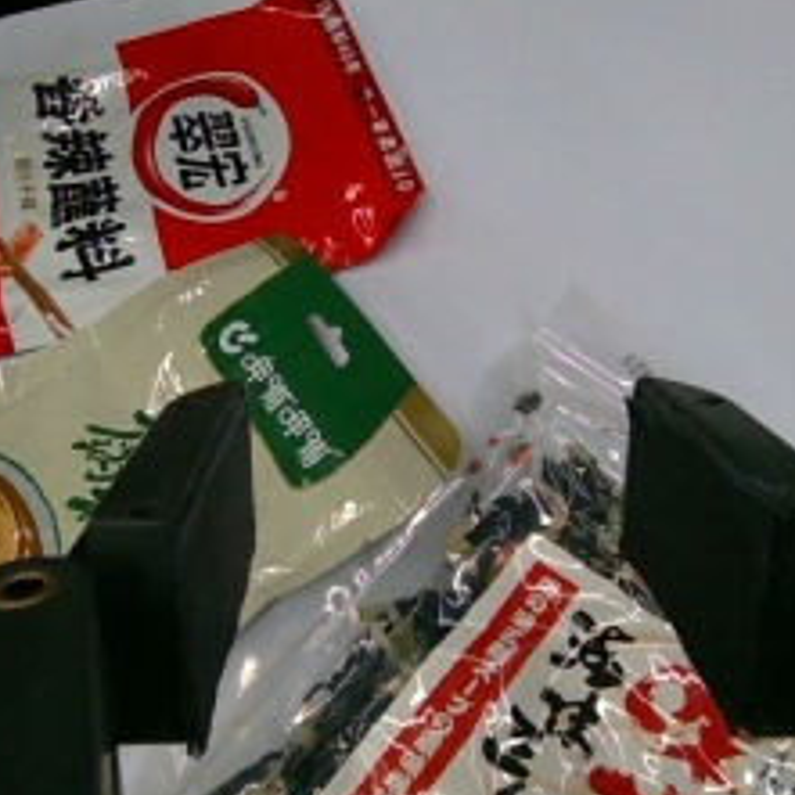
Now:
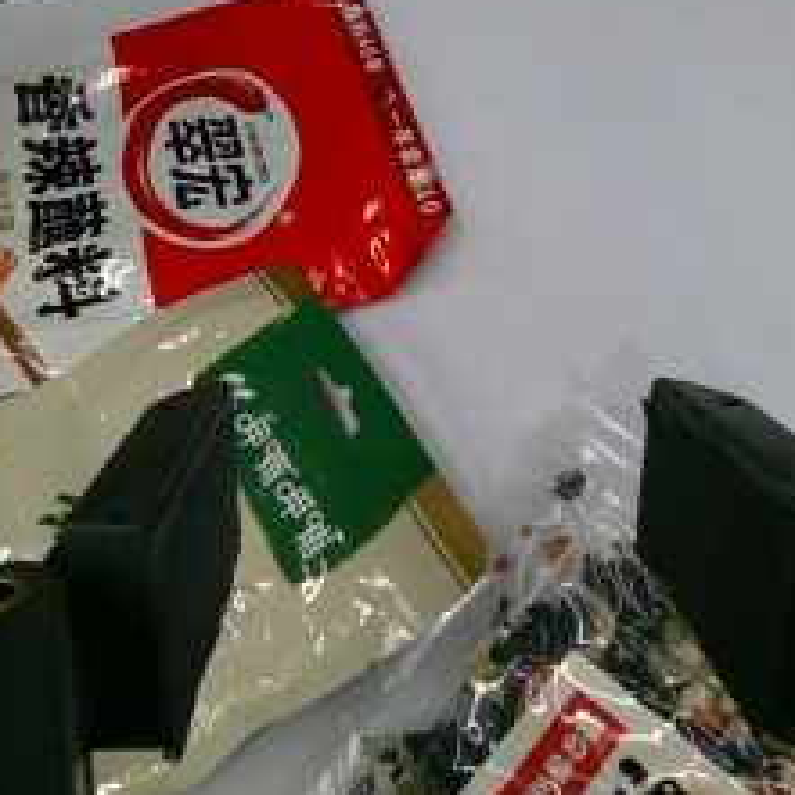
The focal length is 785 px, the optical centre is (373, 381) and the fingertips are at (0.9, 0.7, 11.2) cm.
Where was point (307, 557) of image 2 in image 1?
[307, 467]
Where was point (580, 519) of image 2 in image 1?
[538, 429]
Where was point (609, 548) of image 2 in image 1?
[562, 451]
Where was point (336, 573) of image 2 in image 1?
[331, 479]
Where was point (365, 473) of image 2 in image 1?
[355, 394]
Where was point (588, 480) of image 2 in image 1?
[544, 398]
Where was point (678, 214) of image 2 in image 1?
[618, 187]
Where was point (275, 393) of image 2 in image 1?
[275, 337]
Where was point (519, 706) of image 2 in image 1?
[490, 576]
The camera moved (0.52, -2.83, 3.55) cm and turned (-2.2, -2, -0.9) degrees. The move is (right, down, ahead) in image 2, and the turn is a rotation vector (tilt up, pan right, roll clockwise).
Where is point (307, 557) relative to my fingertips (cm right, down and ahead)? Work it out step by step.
Same point in image 1: (307, 467)
Lens distortion: small
Corrected for the turn = (307, 467) rotated by (2.2, 2, 0.9) degrees = (334, 436)
Parallax in y = 436 − 557 = -121 px
Pixels from centre = 436 − 381 = 55 px
Depth = (focal length × move down − pixels from centre × move ahead) ÷ parallax = (785 × (-2.83) − 55 × 3.55) ÷ (-121) = (-2221.55 − 195.25) ÷ (-121) = -2416.8 ÷ (-121) = 20.0 cm
Right of the camera = (x − centre x) × depth ÷ focal length = (307 − 373) × 20.0 ÷ 785 = -1.7 cm
Down from the camera = (y − centre y) × depth ÷ focal length = (557 − 381) × 20.0 ÷ 785 = 4.5 cm
Offset = (right, down, depth) − fingertips = (-1.7, 4.5, 20.0) − (0.9, 0.7, 11.2) = (-2.6, 3.8, 8.8) cm
Is that point where the fingertips would close? no
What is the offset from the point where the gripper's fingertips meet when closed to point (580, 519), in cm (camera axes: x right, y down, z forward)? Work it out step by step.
Same point in image 1: (538, 429)
Lens distortion: small
Corrected for the turn = (538, 429) rotated by (2.2, 2, 0.9) degrees = (566, 402)
Parallax in y = 402 − 519 = -117 px
Pixels from centre = 402 − 381 = 21 px
Depth = (focal length × move down − pixels from centre × move ahead) ÷ parallax = (785 × (-2.83) − 21 × 3.55) ÷ (-117) = (-2221.55 − 74.55) ÷ (-117) = -2296.1 ÷ (-117) = 19.6 cm
Right of the camera = (x − centre x) × depth ÷ focal length = (580 − 373) × 19.6 ÷ 785 = 5.2 cm
Down from the camera = (y − centre y) × depth ÷ focal length = (519 − 381) × 19.6 ÷ 785 = 3.4 cm
Offset = (right, down, depth) − fingertips = (5.2, 3.4, 19.6) − (0.9, 0.7, 11.2) = (4.3, 2.7, 8.4) cm
Is that point where the fingertips would close? no
